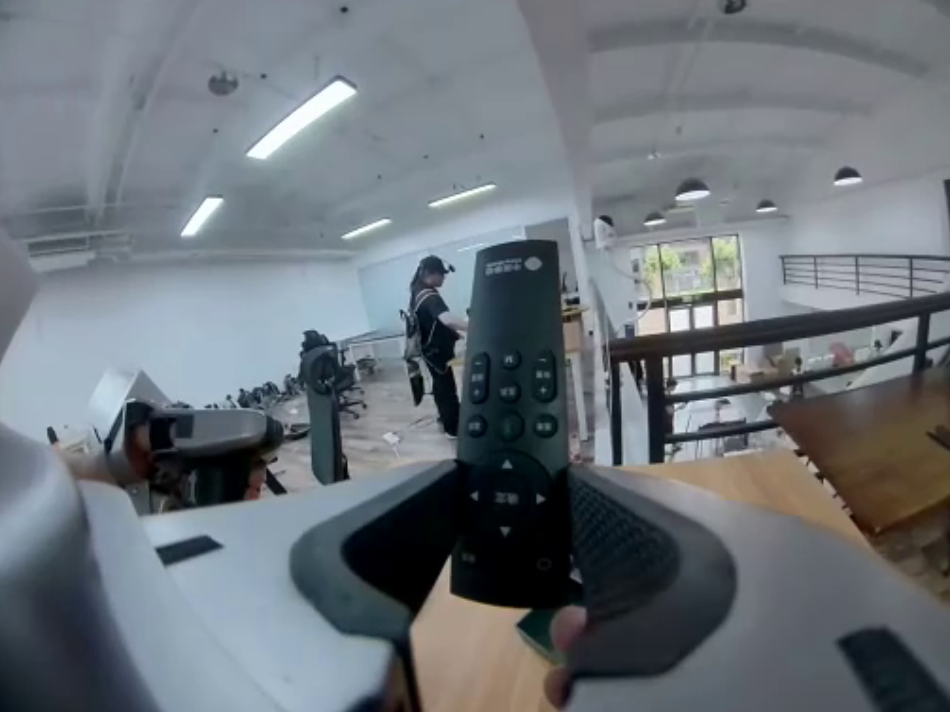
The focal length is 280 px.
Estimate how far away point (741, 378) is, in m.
5.575
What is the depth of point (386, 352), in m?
5.722
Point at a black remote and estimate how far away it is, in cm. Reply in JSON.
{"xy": [510, 550], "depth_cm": 8.6}
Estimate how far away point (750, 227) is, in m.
5.121
